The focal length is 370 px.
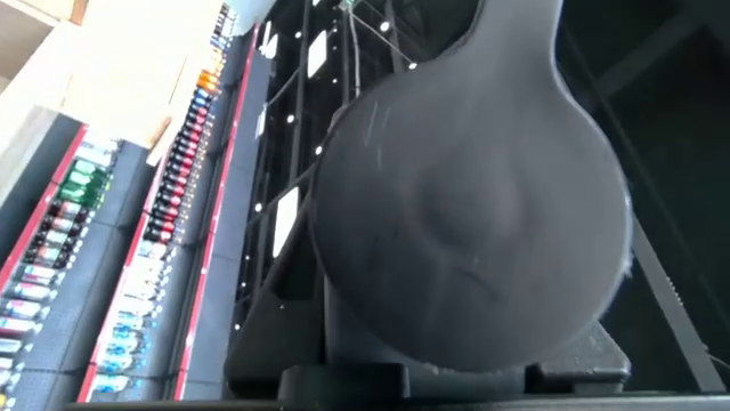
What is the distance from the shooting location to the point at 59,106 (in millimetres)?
634

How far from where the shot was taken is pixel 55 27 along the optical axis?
1.748ft

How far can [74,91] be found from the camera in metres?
0.623

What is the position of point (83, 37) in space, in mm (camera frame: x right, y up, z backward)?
(-437, 260, -578)

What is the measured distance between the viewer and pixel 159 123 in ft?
2.276

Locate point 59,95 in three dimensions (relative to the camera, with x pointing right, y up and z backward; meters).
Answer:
(-0.491, 0.175, -0.598)

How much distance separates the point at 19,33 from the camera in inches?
20.79

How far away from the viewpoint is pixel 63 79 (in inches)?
22.21

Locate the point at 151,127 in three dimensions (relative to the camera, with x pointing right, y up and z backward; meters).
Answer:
(-0.400, 0.144, -0.698)

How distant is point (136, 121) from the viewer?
68.6 cm

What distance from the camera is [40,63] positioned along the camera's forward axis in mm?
486

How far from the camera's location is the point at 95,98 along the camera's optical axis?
63.8 centimetres
